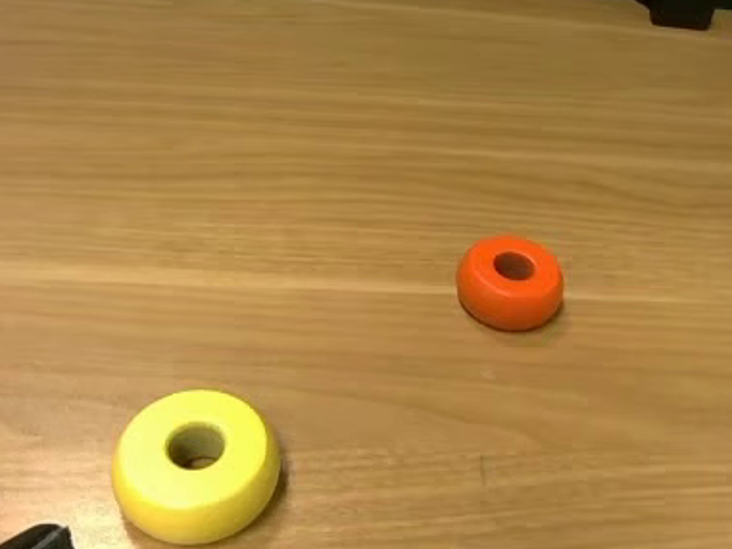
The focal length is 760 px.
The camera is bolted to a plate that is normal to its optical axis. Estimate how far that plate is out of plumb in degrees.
41°
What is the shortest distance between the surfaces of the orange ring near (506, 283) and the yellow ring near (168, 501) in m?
0.10 m
